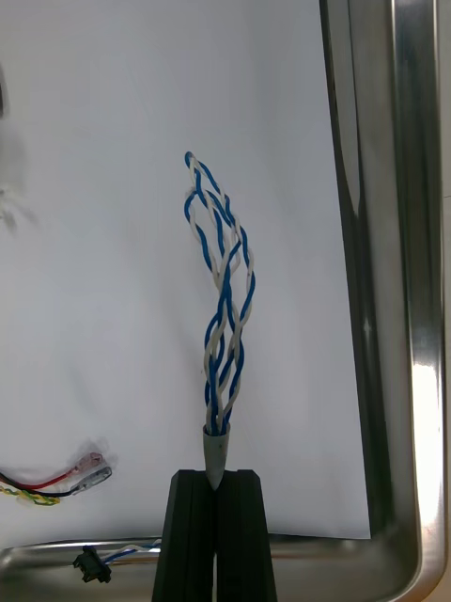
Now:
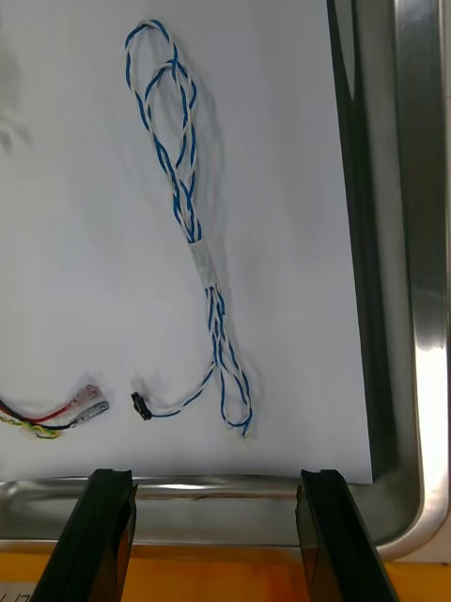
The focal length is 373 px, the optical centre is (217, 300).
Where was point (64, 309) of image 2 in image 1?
[68, 381]
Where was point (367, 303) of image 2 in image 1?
[365, 376]
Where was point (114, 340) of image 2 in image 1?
[119, 410]
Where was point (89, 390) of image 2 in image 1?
[92, 458]
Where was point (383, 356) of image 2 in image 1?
[380, 425]
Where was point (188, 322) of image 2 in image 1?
[194, 393]
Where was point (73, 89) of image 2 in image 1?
[84, 178]
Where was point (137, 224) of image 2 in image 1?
[145, 303]
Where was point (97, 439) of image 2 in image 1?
[98, 504]
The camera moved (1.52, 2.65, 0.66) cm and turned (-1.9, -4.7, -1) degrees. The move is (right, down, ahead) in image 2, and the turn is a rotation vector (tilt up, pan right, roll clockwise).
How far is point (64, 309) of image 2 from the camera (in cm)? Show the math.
Match in image 1: (68, 381)
Lens distortion: small
With the camera's turn undone = (68, 381) rotated by (1.9, 4.7, 1) degrees = (102, 364)
Shift in y = 364 - 309 = 55 px
Pixels from centre = 364 - 300 = 64 px
Depth = (focal length * move down - pixels from centre * move ahead) / shift = (373 * 2.65 - 64 * 0.66) / 55 = (988.45 - 42.24) / 55 = 946.21 / 55 = 17.2 cm
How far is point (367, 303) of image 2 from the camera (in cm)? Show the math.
Match in image 1: (365, 376)
Lens distortion: small
With the camera's turn undone = (365, 376) rotated by (1.9, 4.7, 1) degrees = (399, 369)
Shift in y = 369 - 303 = 66 px
Pixels from centre = 369 - 300 = 69 px
Depth = (focal length * move down - pixels from centre * move ahead) / shift = (373 * 2.65 - 69 * 0.66) / 66 = (988.45 - 45.54) / 66 = 942.91 / 66 = 14.3 cm
